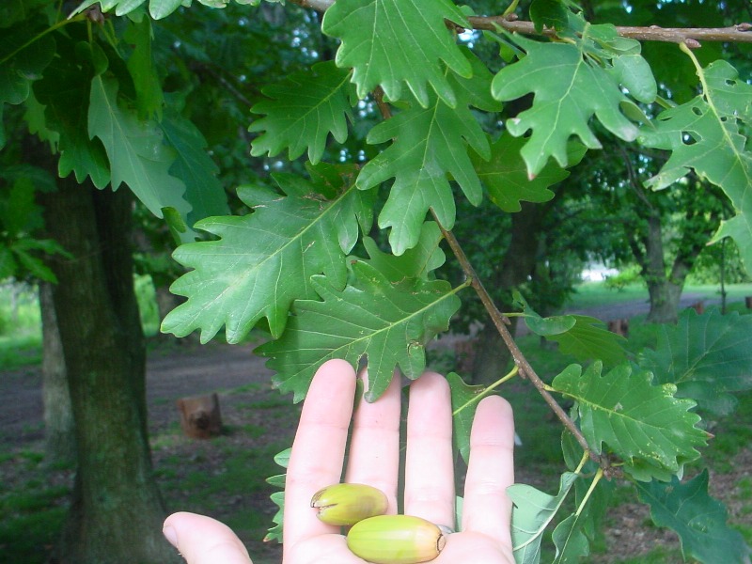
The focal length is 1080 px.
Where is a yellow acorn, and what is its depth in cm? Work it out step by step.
Location: (349, 503)
Edge pixels: (311, 505), (387, 501)
Apparent size = √((387 - 311)² + (505 - 501)²) = 76 px
Physical size ≈ 3.0 cm
Depth = focal length · physical size / apparent size = 1080 · 3.0 / 76 = 42.6 cm
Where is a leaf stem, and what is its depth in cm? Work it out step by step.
Location: (487, 390)
Edge pixels: (452, 415), (519, 368)
Apparent size = √((519 - 452)² + (415 - 368)²) = 82 px
Physical size ≈ 3.1 cm
Depth = focal length · physical size / apparent size = 1080 · 3.1 / 82 = 40.8 cm
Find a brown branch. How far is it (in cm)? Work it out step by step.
Location: (503, 321)
Edge pixels: (373, 93), (607, 474)
Apparent size = √((607 - 373)² + (474 - 93)²) = 447 px
Physical size ≈ 16.9 cm
Depth = focal length · physical size / apparent size = 1080 · 16.9 / 447 = 40.8 cm
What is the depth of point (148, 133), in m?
0.468
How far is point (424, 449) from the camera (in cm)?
45.2
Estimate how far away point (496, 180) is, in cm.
41.9
